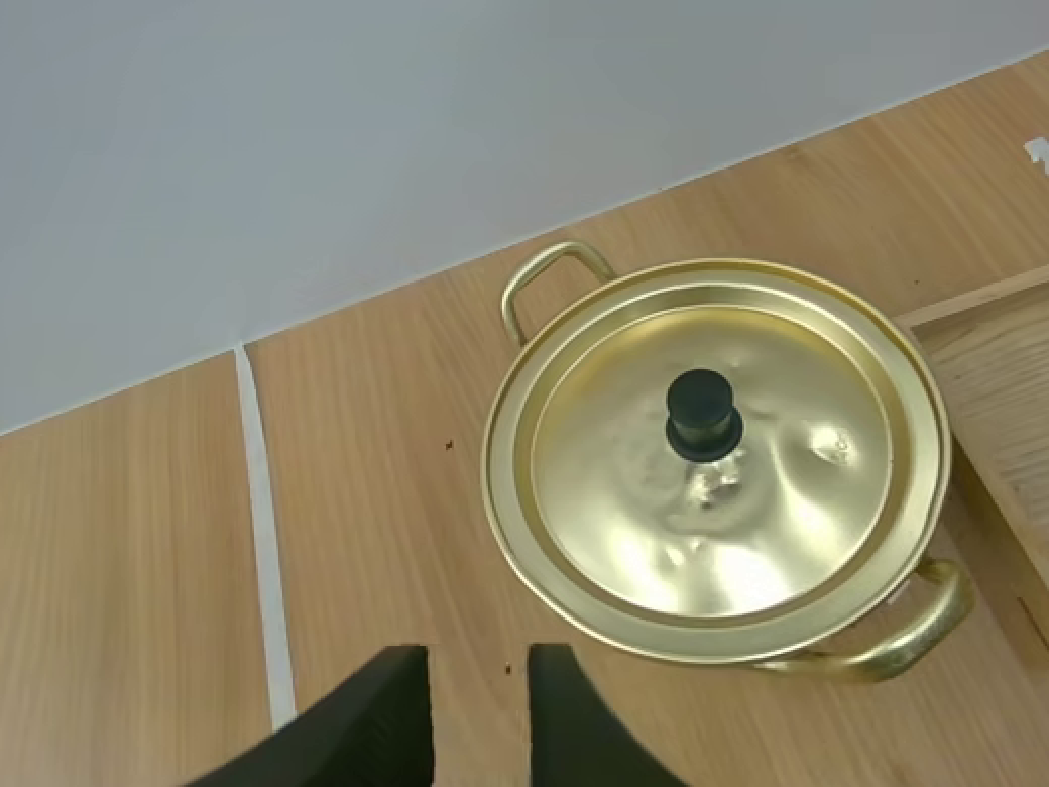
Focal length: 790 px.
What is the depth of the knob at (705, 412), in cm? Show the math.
Actual span ≈ 3.4 cm
Edges: (705, 370), (705, 463)
Span in pixels = 463 - 370 = 93 px
Depth = focal length × actual span / span in pixels = 790 × 3.4 / 93 = 28.9 cm
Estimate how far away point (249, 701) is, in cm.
36.1
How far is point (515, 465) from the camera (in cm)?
30.6
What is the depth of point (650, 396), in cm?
30.2
